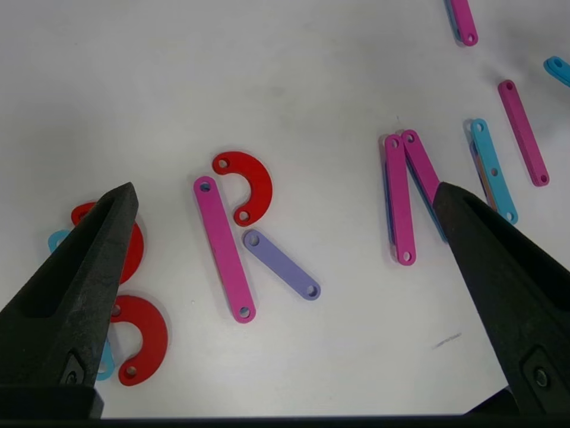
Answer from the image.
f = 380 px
Need to know if the spot at 407,71 is further from the camera than the spot at 37,174.
yes
What's the distance from my viewpoint to the spot at 133,303?
30 cm
Depth to the spot at 427,280, please.
40 cm
What is the direct line distance between the spot at 351,292 and the spot at 133,303?
20 cm
